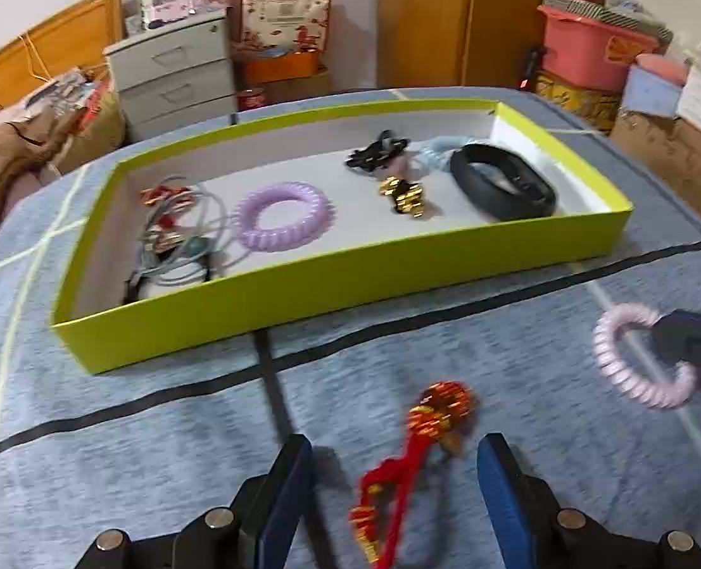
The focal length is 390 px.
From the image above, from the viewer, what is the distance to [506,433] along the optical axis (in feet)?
0.382

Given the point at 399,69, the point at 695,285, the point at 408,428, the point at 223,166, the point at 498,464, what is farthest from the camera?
the point at 399,69

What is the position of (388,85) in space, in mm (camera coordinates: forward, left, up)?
(1505, -138, 854)

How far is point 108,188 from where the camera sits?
201mm

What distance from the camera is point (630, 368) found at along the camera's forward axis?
0.128m

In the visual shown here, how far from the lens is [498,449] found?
0.097 m

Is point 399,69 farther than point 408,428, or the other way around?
point 399,69

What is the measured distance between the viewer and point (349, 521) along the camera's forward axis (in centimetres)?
10.0

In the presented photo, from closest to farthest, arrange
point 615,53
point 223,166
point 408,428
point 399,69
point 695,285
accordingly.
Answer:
point 408,428 < point 695,285 < point 223,166 < point 615,53 < point 399,69

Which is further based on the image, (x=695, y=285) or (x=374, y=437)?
(x=695, y=285)

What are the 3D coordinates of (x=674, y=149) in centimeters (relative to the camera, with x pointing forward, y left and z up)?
(46.1, -52.7, 25.9)

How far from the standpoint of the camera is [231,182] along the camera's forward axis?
0.239m

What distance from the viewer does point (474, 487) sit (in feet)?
0.342

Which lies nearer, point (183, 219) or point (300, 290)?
point (300, 290)

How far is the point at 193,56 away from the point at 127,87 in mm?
227

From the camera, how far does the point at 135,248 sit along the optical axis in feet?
0.654

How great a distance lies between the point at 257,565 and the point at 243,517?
1.4 centimetres

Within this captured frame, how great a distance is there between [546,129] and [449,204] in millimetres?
179

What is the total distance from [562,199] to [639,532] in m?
0.194

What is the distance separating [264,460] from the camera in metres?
0.115

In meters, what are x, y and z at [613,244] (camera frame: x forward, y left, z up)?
(0.175, -0.140, 0.027)

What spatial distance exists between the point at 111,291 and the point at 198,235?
5.6cm

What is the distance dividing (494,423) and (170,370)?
12.4 centimetres
